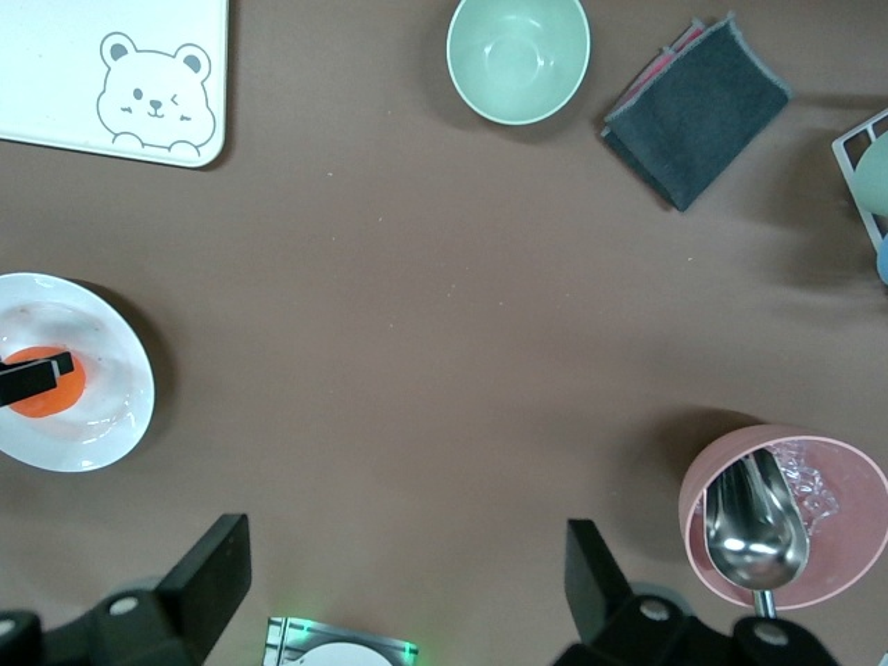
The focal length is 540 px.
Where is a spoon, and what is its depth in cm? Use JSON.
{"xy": [756, 537], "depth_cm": 55.3}
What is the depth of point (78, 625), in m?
0.104
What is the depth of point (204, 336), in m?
0.584
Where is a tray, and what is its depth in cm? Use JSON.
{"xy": [106, 77], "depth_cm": 51.0}
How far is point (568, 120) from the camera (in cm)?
51.0
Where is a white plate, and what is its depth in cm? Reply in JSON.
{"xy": [47, 311], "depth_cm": 56.9}
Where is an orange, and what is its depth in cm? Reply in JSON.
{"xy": [53, 401], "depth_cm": 55.6}
